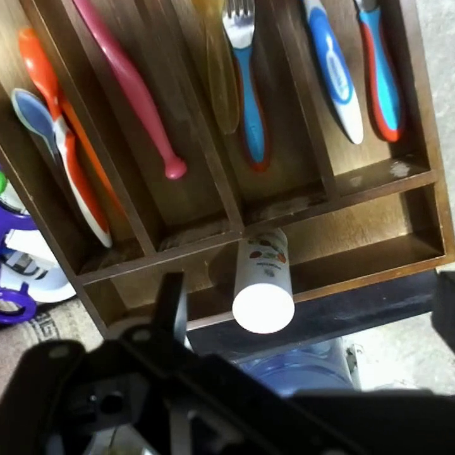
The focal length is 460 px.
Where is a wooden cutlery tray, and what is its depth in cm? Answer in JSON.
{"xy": [352, 198], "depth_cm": 31.7}
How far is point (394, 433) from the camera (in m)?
0.086
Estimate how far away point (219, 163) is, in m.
0.309
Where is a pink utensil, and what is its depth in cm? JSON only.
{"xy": [134, 87], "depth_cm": 31.5}
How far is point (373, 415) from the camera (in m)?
0.090
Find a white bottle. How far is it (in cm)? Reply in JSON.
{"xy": [263, 308], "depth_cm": 30.5}
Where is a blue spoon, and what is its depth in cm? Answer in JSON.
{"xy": [33, 114], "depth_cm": 33.5}
